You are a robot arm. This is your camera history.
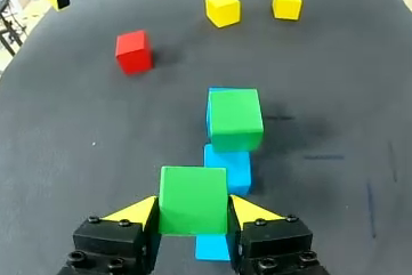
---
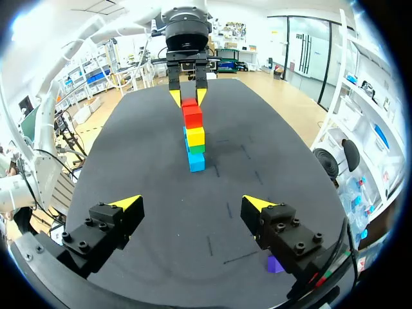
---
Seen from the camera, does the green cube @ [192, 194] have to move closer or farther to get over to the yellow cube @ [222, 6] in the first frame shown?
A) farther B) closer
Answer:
A) farther
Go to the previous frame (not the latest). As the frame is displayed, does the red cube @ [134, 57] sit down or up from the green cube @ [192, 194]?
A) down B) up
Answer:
B) up
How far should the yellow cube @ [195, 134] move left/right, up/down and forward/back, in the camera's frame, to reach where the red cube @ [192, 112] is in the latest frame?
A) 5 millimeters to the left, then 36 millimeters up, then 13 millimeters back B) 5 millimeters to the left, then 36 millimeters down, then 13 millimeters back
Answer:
A) 5 millimeters to the left, then 36 millimeters up, then 13 millimeters back
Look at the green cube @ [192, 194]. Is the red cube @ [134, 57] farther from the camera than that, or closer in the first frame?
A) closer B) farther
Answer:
B) farther
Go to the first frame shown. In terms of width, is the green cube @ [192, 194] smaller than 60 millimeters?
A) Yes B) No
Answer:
A) Yes
